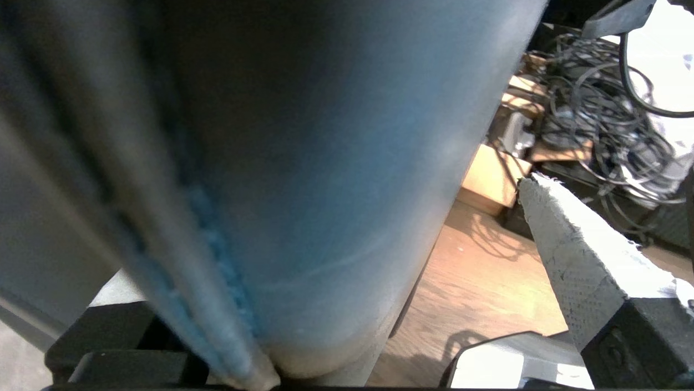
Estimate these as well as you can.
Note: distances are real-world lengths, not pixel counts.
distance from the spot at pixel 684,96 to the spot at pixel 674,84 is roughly 34 millimeters
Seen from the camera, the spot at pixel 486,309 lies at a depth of 904 millimeters.
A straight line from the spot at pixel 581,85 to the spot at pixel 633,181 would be 254 millimeters long.
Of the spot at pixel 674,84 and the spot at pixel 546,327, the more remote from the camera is the spot at pixel 546,327.
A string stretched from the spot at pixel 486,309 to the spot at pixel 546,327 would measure 151 millimeters.
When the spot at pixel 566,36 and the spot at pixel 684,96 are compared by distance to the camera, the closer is the spot at pixel 684,96.
